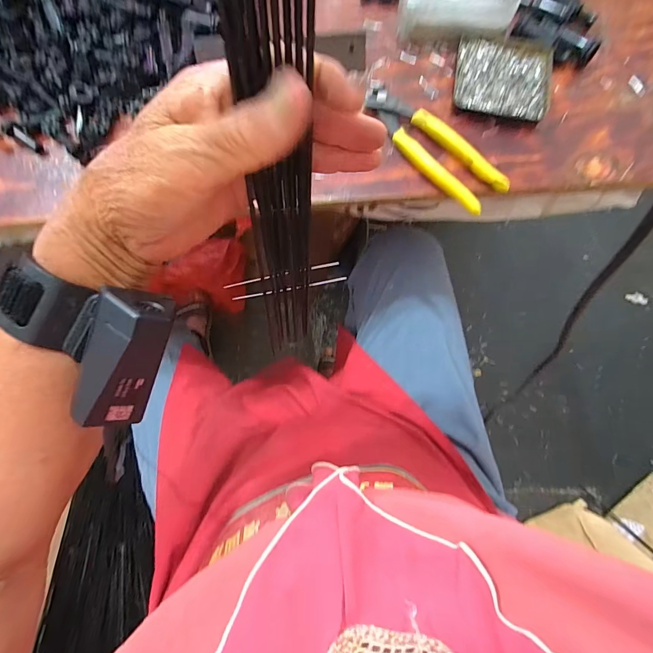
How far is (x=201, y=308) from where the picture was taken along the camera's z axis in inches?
40.19

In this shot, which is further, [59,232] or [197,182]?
[59,232]

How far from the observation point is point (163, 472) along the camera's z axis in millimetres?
436

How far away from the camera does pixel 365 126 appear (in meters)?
0.20

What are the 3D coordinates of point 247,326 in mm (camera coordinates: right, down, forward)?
(-230, 1, 1052)

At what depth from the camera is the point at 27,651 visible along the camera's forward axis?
19.6 centimetres

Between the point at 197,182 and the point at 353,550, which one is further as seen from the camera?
the point at 353,550

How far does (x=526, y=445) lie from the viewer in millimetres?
949

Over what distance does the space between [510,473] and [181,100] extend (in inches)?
41.65

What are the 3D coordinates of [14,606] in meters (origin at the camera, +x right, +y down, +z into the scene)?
(-0.166, 0.149, 0.193)

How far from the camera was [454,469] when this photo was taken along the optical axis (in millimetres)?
375

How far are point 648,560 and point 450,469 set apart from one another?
70.9cm

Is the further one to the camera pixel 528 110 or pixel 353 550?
pixel 528 110

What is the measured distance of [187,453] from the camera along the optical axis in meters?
0.44

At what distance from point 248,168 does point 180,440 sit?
401mm

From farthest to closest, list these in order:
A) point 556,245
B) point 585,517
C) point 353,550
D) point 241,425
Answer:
point 556,245, point 585,517, point 241,425, point 353,550

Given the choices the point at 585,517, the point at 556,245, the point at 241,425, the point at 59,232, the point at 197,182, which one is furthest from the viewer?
the point at 556,245

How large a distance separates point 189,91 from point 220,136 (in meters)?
0.03

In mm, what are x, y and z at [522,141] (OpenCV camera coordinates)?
(199, -187, 367)

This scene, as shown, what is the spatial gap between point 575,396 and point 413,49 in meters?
0.95

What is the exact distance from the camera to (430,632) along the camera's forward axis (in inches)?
5.89

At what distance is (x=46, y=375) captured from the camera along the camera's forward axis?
0.592 ft

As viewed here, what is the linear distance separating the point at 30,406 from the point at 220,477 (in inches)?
10.64
